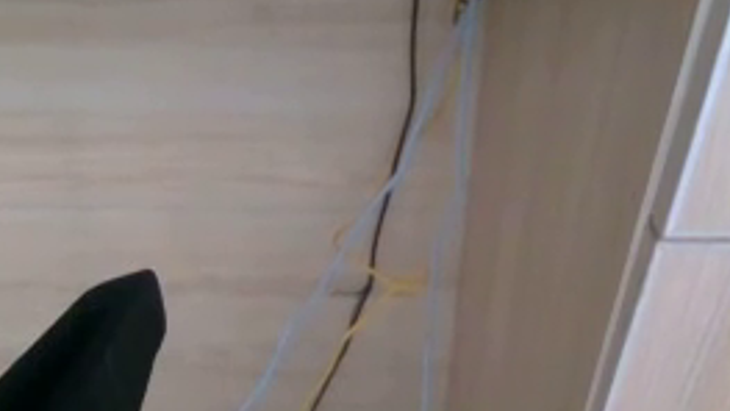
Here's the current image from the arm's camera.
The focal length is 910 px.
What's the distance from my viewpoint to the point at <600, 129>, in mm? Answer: 472
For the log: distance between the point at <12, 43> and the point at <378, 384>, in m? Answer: 0.586
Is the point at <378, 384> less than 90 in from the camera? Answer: Yes
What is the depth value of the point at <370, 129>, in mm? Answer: 952
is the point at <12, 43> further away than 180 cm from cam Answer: No
